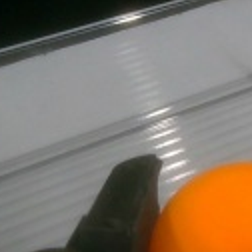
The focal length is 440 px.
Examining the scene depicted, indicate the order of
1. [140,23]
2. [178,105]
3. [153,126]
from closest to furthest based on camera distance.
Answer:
[153,126] → [140,23] → [178,105]

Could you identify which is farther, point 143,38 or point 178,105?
point 178,105

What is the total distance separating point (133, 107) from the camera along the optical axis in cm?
30.2

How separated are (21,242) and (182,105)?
14.8cm

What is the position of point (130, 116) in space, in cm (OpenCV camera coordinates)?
(0.5, -0.6, 30.5)

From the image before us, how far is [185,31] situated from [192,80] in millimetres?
40

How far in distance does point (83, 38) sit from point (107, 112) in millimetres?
57

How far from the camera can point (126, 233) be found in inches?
2.46

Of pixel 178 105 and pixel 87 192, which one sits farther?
pixel 178 105

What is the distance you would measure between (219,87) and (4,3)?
0.630 m

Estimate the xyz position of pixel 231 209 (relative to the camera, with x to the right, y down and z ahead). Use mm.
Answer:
(18, 14, 71)

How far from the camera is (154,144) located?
0.201 metres

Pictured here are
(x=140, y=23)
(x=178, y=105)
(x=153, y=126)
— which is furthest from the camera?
(x=178, y=105)

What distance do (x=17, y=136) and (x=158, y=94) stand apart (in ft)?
0.314

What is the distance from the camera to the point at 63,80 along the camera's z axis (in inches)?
10.69

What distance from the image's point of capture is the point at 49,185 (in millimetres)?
193

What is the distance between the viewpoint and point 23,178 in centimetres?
18.4

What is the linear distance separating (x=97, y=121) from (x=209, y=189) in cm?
22.3

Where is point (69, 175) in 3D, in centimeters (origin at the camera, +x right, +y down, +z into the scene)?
(-2.4, 2.1, 19.3)

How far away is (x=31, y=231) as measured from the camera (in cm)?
20.8

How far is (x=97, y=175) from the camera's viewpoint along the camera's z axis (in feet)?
0.653

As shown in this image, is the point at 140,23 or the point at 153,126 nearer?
the point at 153,126

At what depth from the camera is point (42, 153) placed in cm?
29.1
